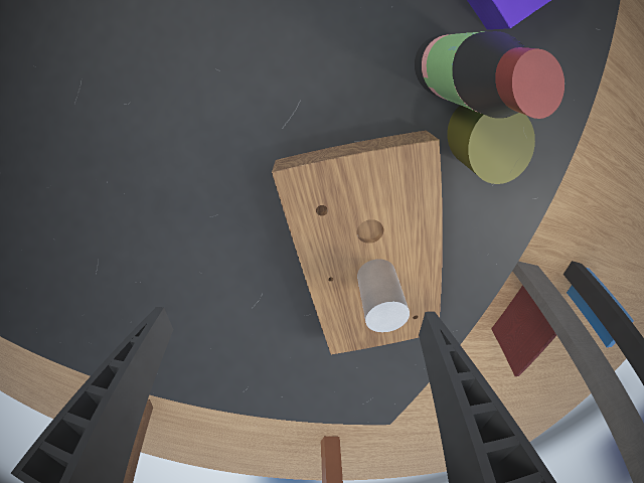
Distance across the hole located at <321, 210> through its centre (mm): 8
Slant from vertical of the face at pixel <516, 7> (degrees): 90
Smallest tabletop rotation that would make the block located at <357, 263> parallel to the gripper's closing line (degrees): 78
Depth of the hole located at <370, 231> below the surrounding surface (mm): 5
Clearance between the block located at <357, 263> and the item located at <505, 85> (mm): 27
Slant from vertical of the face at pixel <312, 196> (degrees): 90
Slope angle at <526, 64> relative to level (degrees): 0
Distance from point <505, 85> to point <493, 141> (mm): 86
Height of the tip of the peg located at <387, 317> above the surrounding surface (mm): 47
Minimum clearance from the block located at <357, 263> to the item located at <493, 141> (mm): 17
